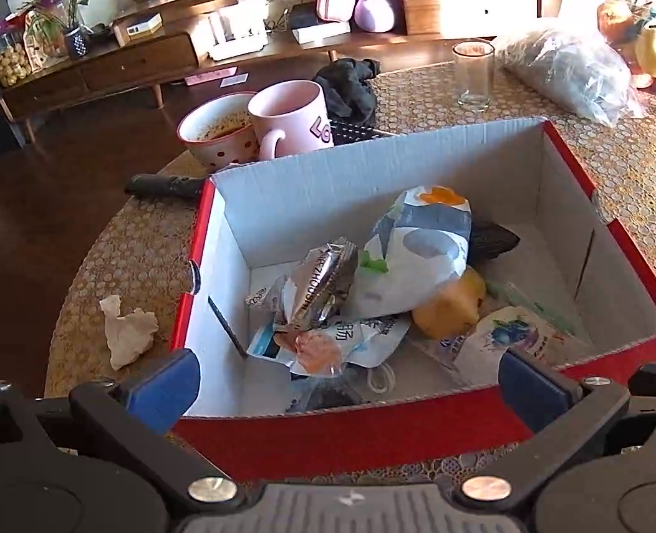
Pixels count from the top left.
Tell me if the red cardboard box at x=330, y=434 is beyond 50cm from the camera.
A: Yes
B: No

B: No

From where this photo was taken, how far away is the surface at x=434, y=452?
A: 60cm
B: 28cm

B: 28cm

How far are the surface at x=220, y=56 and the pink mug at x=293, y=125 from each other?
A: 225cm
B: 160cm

B: 160cm

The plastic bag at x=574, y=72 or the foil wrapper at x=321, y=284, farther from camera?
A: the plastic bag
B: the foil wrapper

A: the plastic bag

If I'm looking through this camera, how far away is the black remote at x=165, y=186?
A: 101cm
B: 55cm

B: 55cm

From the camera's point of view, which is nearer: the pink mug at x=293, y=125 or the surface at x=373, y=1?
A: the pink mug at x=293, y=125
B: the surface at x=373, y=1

A: the pink mug at x=293, y=125

